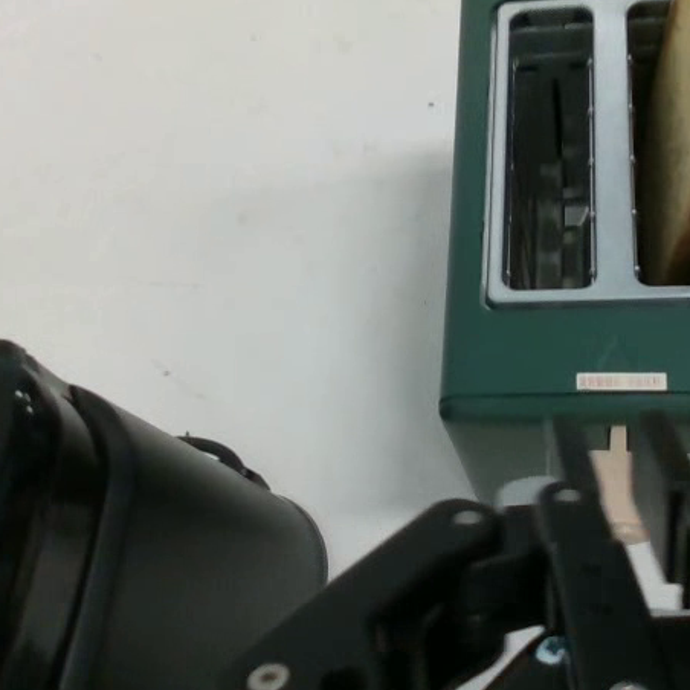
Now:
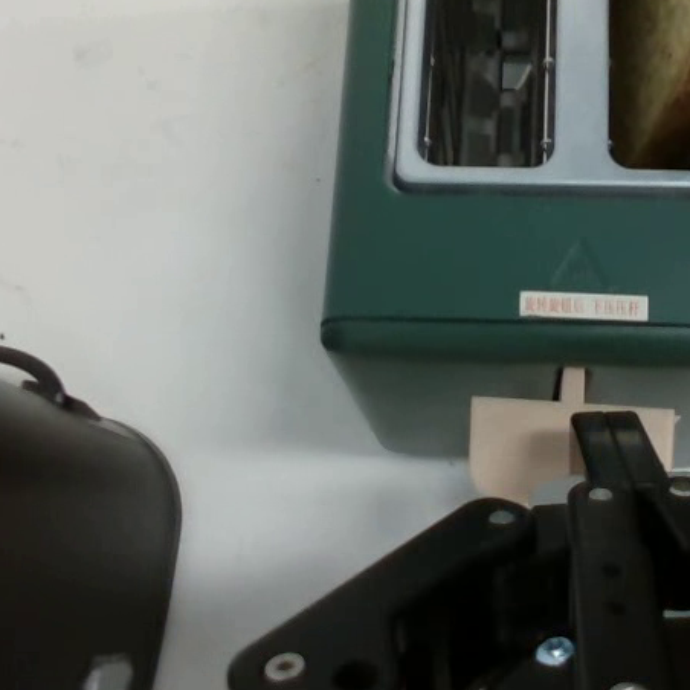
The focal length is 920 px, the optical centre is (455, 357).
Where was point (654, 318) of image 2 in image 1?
[670, 388]
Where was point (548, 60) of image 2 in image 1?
[592, 213]
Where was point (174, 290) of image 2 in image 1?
[316, 392]
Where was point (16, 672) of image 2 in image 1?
[225, 663]
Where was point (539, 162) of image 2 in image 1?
[588, 284]
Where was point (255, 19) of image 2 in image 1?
[373, 182]
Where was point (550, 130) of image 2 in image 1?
[594, 261]
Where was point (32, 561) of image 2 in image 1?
[236, 581]
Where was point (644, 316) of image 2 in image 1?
[664, 387]
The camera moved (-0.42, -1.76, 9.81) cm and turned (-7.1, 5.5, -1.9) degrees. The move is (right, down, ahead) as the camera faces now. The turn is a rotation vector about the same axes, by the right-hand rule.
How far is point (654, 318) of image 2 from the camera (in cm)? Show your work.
In image 1: (670, 388)
Lens distortion: small
With the camera's turn undone = (670, 388) rotated by (7.1, -5.5, 1.9) degrees = (580, 280)
Parallax in x = 580 - 654 = -74 px
Pixels from centre = 580 - 455 = 125 px
Depth = (focal length * move right - pixels from centre * move ahead) / parallax = (920 * (-0.42) - 125 * 9.81) / (-74) = (-386.4 - 1226.25) / (-74) = -1612.65 / (-74) = 21.8 cm
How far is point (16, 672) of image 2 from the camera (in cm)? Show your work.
In image 1: (225, 663)
Lens distortion: small
With the camera's turn undone = (225, 663) rotated by (7.1, -5.5, 1.9) degrees = (129, 539)
Parallax in y = 539 - 672 = -133 px
Pixels from centre = 539 - 357 = 182 px
Depth = (focal length * move down - pixels from centre * move ahead) / parallax = (920 * (-1.76) - 182 * 9.81) / (-133) = (-1619.2 - 1785.42) / (-133) = -3404.62 / (-133) = 25.6 cm
